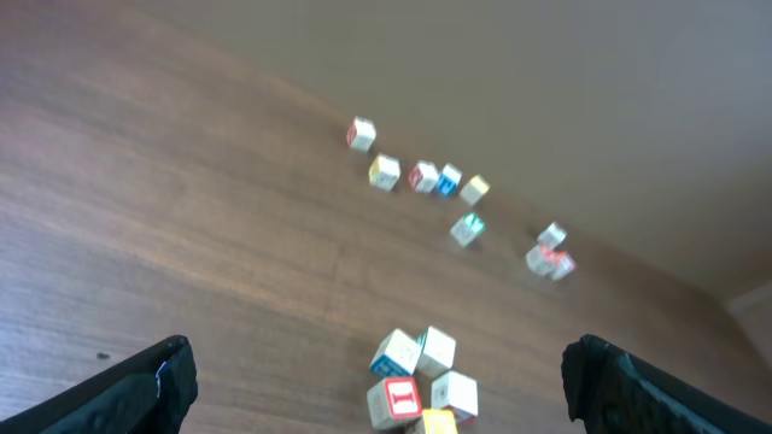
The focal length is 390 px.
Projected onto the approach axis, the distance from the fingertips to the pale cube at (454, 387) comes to 16.4 centimeters.
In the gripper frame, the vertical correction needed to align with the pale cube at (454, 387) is 20.3 centimeters down.
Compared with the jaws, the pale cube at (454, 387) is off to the right.
